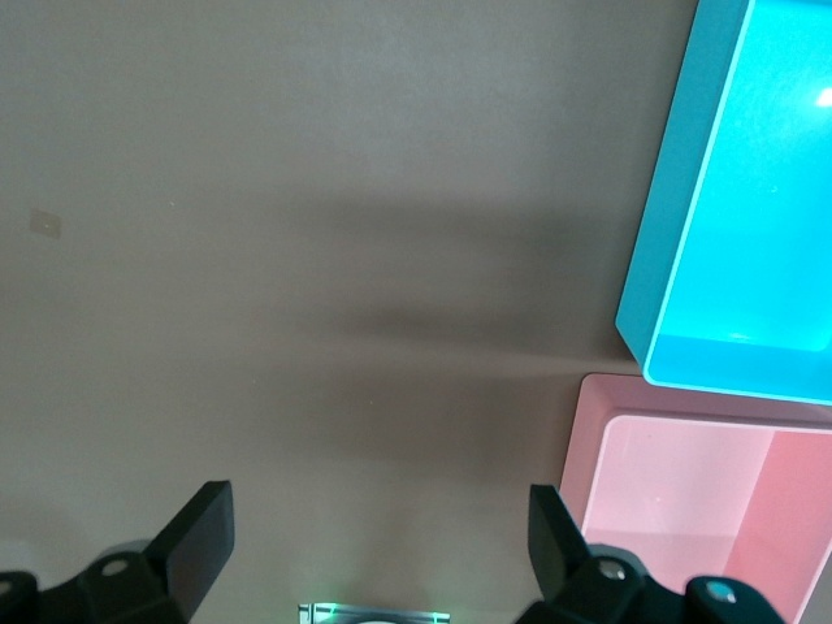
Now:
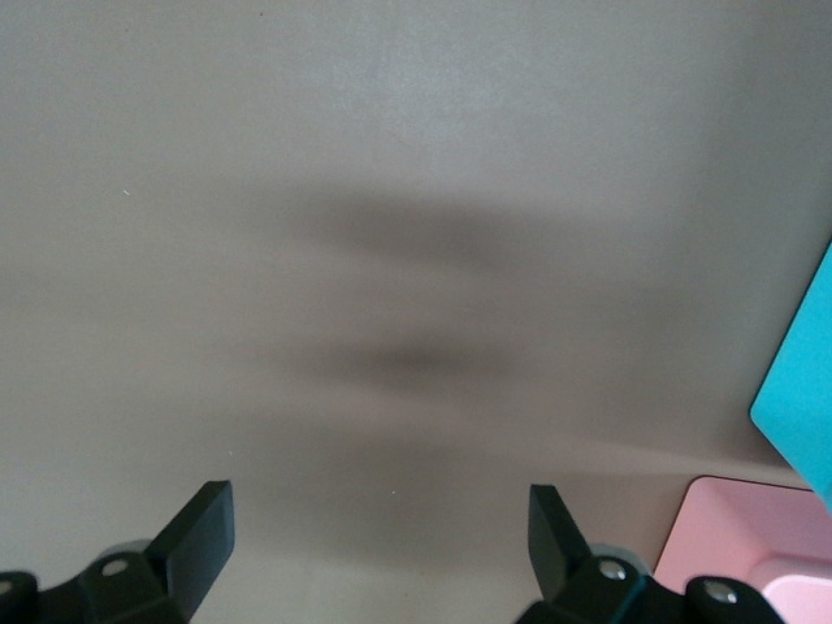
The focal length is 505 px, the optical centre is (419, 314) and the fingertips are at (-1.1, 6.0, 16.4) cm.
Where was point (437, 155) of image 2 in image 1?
[374, 161]
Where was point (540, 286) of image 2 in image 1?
[457, 249]
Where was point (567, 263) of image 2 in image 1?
[473, 232]
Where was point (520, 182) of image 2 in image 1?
[433, 176]
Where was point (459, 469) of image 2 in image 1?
[420, 384]
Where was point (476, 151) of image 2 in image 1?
[400, 157]
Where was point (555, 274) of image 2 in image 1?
[467, 240]
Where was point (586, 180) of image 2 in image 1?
[478, 171]
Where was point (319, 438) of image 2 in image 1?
[317, 370]
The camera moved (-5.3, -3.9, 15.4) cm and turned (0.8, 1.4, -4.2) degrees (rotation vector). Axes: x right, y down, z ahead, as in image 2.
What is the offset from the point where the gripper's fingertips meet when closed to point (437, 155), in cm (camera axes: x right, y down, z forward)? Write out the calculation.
Match in image 1: (374, 161)
Lens distortion: small
With the camera's turn undone = (374, 161) rotated by (-0.8, -1.4, 4.2) degrees = (373, 165)
Disparity in x = 373 − 437 = -64 px
Pixels from centre = 373 − 419 = -46 px
Depth = (focal length × move right − pixels from centre × move ahead) ÷ disparity = (505 × (-5.3) − (-46) × 15.4) ÷ (-64) = (-2676.5 − (-708.4)) ÷ (-64) = -1968.1 ÷ (-64) = 30.8 cm
Right of the camera = (x − centre x) × depth ÷ focal length = (437 − 419) × 30.8 ÷ 505 = 1.1 cm
Down from the camera = (y − centre y) × depth ÷ focal length = (155 − 314) × 30.8 ÷ 505 = -9.7 cm
From the fingertips = (right, down, depth) − fingertips = (1.1, -9.7, 30.8) − (-1.1, 6.0, 16.4) = (2.2, -15.7, 14.4) cm
Would the fingertips close on that exact spot? no
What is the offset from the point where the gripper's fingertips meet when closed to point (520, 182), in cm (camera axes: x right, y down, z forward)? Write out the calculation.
Match in image 1: (433, 176)
Lens distortion: small
With the camera's turn undone = (433, 176) rotated by (-0.8, -1.4, 4.2) degrees = (430, 185)
Disparity in x = 430 − 520 = -90 px
Pixels from centre = 430 − 419 = 11 px
Depth = (focal length × move right − pixels from centre × move ahead) ÷ disparity = (505 × (-5.3) − 11 × 15.4) ÷ (-90) = (-2676.5 − 169.4) ÷ (-90) = -2845.9 ÷ (-90) = 31.6 cm
Right of the camera = (x − centre x) × depth ÷ focal length = (520 − 419) × 31.6 ÷ 505 = 6.3 cm
Down from the camera = (y − centre y) × depth ÷ focal length = (182 − 314) × 31.6 ÷ 505 = -8.3 cm
From the fingertips = (right, down, depth) − fingertips = (6.3, -8.3, 31.6) − (-1.1, 6.0, 16.4) = (7.4, -14.3, 15.2) cm
Would the fingertips close on that exact spot? no
